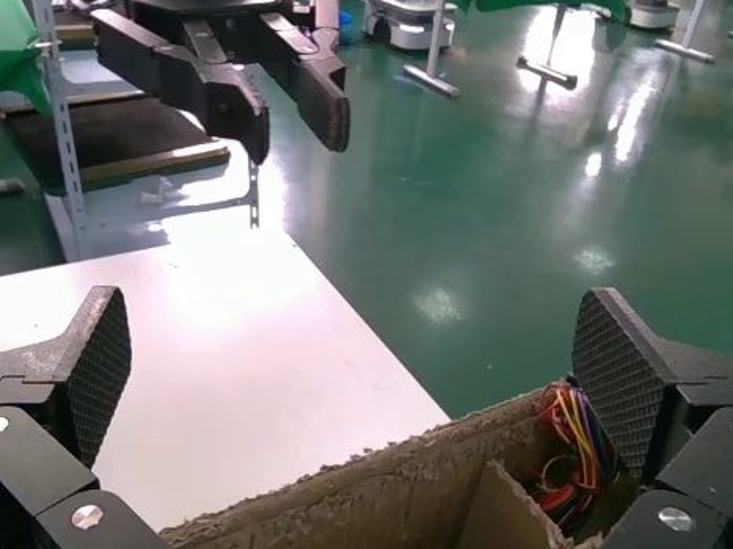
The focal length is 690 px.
The camera's distance to the spot at pixel x=203, y=160 comes out to 186 cm.
From where the picture was taken, the spot at pixel x=104, y=185 is about 172 cm away.
Of the spot at pixel x=396, y=523 and the spot at pixel x=672, y=13, the one sitting further away is the spot at pixel x=672, y=13.
As the crow flies, the spot at pixel x=485, y=239 to the spot at pixel x=104, y=185 is 134 cm.
The camera is separated from the spot at pixel x=405, y=99 by 359 cm.
The Euclidean distance from the spot at pixel x=203, y=160 to the spot at pixel x=405, y=99 measures 194 cm.
In camera coordinates, the spot at pixel x=576, y=146 has a depth of 324 cm.
The range from the camera to the spot at pixel x=485, y=239 is 248 cm.
